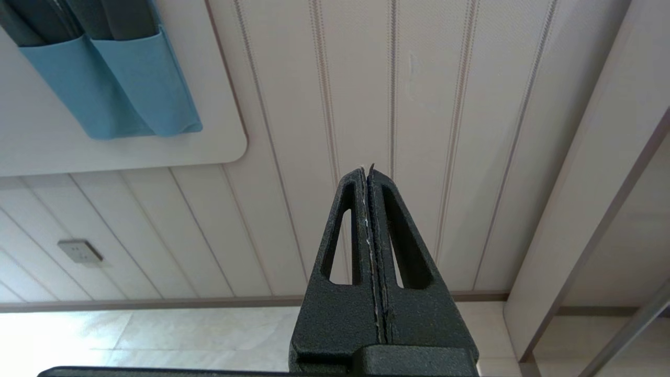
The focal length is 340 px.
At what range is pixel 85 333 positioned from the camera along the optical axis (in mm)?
1128

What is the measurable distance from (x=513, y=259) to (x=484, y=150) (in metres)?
0.384

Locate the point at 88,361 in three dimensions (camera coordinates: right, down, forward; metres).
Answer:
(-0.784, 0.527, 1.061)

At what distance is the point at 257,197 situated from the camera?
31.68 inches

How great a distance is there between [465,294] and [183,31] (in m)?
0.986

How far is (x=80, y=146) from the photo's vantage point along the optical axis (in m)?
0.701

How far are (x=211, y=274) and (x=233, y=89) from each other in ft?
1.996

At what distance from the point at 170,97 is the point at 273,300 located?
719mm

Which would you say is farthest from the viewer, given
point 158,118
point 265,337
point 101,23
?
point 265,337

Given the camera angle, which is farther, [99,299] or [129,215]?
[99,299]

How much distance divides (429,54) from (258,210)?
516 mm

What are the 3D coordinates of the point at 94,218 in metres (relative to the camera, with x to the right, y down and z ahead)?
(-0.629, 0.063, 0.873)

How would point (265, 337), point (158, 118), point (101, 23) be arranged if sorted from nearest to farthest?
1. point (101, 23)
2. point (158, 118)
3. point (265, 337)

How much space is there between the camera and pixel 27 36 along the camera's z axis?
522mm

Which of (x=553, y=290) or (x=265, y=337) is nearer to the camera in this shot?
(x=553, y=290)

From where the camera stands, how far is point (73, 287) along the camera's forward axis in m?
1.094

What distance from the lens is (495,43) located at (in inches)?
22.03

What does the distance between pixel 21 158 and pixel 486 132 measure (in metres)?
0.981

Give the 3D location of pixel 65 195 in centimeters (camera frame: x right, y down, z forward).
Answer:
(-66.6, 0.1, 82.3)

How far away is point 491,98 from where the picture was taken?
62.2 centimetres

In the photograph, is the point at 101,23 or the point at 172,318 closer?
the point at 101,23

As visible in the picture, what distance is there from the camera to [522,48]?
563mm

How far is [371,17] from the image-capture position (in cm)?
54.2
